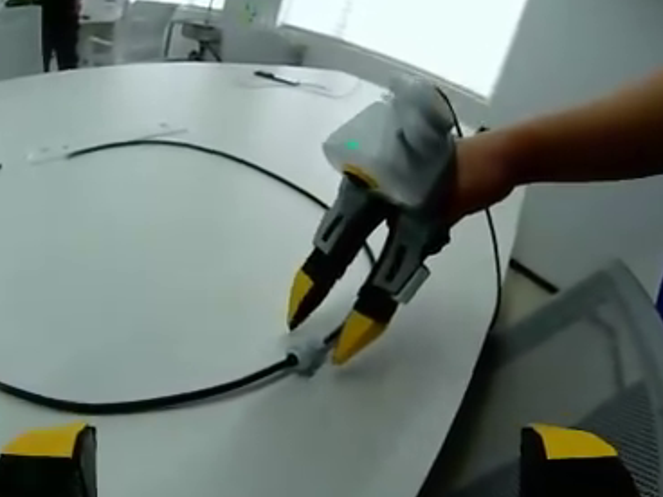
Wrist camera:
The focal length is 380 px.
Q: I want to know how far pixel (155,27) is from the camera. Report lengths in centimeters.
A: 269.2 cm
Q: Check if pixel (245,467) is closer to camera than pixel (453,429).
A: Yes
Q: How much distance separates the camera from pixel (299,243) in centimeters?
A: 44.3 cm
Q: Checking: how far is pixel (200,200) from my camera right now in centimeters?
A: 45.5 cm
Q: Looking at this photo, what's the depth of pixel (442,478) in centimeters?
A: 26.1 cm
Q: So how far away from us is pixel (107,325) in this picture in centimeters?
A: 25.9 cm
